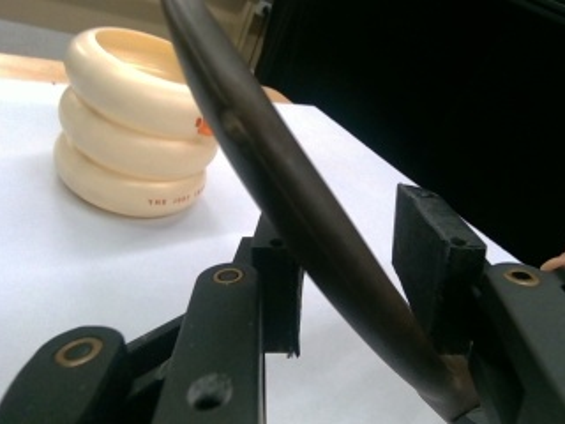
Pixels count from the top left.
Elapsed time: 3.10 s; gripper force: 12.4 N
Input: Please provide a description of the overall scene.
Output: A black robotic gripper is positioned above a white surface, with a long, dark, curved object between its jaws. Behind it, on the left, stands a stack of cream-coloured rings. The area at the upper right is very dark.
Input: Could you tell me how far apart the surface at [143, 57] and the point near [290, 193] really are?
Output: 264 mm.
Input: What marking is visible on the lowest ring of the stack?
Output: It bears small reddish lettering.
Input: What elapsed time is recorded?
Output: 3.10 s
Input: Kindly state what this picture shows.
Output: The picture shows a black gripper with a dark, curved object between its jaws, near a stack of cream-coloured rings on a white surface.
